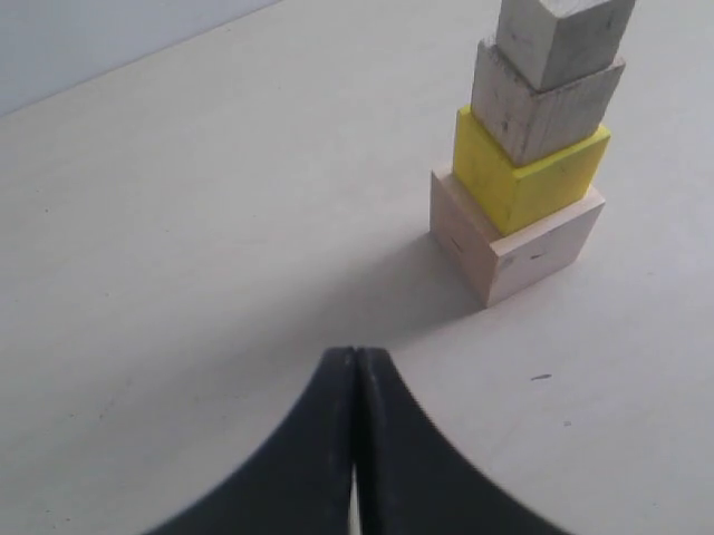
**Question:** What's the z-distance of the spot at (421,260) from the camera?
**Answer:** 42.3 cm.

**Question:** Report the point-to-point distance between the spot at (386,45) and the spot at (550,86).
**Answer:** 32.9 cm.

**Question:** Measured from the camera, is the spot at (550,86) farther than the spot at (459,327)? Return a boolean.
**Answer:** False

